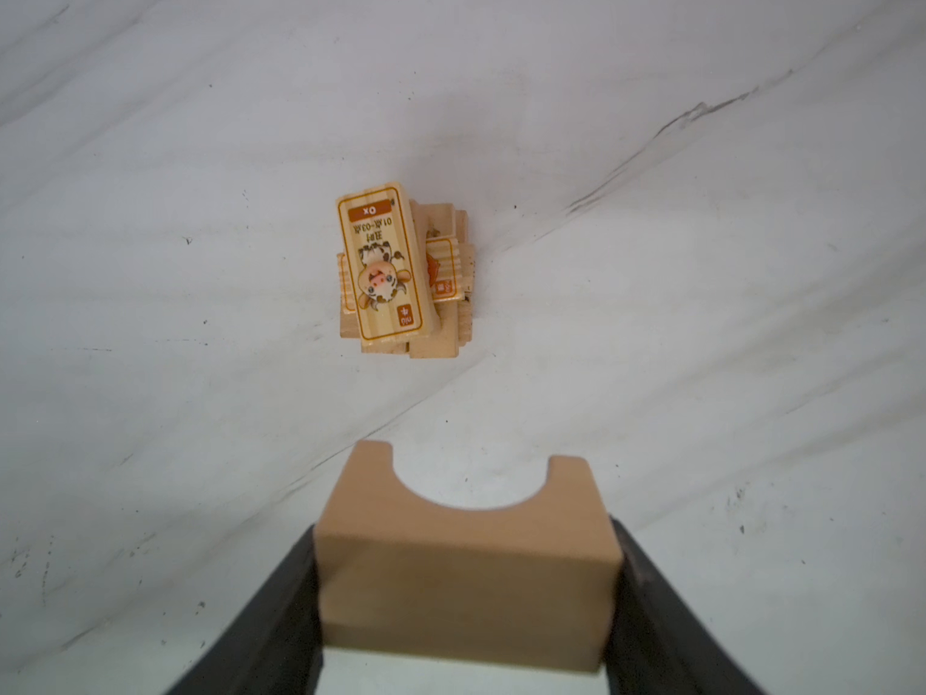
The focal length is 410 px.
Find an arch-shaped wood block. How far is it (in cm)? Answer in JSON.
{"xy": [439, 582], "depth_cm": 7.8}
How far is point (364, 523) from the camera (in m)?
0.08
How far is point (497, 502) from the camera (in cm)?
25.1
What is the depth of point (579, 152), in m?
0.24
